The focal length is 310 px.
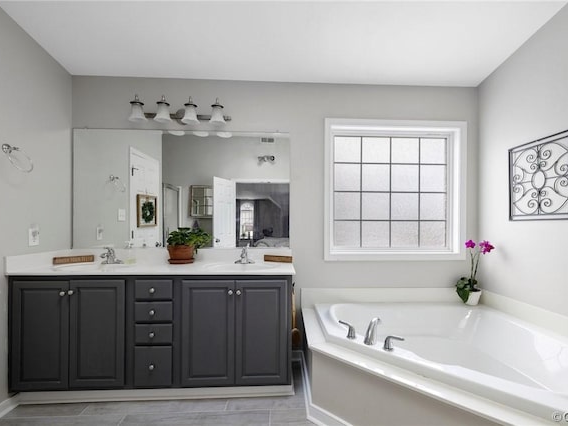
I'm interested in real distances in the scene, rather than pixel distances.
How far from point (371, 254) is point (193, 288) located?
4.96ft

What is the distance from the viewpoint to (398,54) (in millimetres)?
2244

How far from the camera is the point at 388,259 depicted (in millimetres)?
2689

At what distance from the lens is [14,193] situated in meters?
2.07

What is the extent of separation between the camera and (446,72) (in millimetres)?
2470

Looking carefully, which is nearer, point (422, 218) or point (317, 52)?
point (317, 52)

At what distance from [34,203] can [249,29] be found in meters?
1.92

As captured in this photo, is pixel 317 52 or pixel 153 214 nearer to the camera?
pixel 317 52

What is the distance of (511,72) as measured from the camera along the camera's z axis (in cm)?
226

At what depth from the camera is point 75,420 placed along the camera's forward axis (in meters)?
1.98

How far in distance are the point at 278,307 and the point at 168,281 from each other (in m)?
0.77

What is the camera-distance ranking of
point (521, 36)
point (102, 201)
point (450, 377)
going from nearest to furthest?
point (450, 377)
point (521, 36)
point (102, 201)

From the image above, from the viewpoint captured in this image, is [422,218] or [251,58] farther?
[422,218]

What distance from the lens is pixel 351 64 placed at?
7.82ft

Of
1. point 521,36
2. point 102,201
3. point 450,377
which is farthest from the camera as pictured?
point 102,201

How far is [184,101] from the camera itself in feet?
8.87

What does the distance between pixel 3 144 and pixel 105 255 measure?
39.3 inches

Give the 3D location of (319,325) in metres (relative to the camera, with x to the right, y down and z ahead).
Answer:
(0.26, 0.81, 2.22)

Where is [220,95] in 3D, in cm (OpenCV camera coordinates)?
(-55, -102, 269)

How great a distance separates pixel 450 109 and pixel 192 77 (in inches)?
89.8

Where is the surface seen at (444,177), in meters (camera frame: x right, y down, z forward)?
(1.52, -0.33, 2.84)

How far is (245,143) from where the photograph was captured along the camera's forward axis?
2.70 meters

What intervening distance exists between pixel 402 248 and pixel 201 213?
184 cm
